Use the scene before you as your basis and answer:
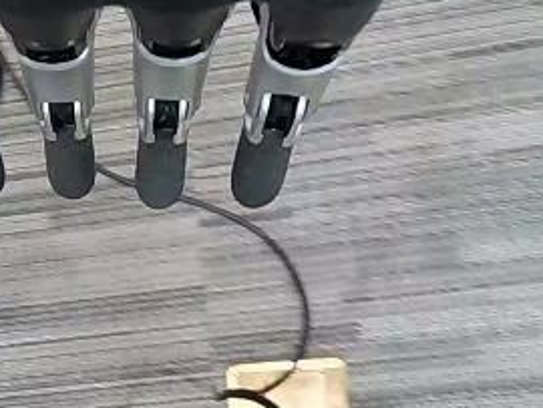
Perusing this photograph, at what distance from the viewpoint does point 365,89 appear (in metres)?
0.672

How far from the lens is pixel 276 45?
132 millimetres

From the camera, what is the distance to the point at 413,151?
666 millimetres

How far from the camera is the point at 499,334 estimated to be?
0.638m

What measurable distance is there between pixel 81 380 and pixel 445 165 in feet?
1.292

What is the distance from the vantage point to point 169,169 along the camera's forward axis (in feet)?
0.617

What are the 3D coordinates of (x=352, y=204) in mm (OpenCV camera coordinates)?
(73, 3, 645)

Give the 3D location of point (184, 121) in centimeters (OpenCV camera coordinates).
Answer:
(-2.3, -2.2, 17.5)

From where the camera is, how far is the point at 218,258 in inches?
23.92

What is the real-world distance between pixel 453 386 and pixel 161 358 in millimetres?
267

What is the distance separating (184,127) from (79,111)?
0.098ft

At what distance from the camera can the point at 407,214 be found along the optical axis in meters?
0.651

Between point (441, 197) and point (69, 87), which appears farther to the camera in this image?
point (441, 197)

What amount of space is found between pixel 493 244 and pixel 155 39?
567 mm

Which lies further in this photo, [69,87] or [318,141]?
[318,141]

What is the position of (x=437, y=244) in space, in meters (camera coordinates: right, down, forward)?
(0.149, 0.041, 0.649)

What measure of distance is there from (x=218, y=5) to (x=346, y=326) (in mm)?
551

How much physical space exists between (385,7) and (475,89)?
114 mm

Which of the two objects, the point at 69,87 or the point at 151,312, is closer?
the point at 69,87

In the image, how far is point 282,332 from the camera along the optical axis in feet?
1.983

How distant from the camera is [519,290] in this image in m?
0.650
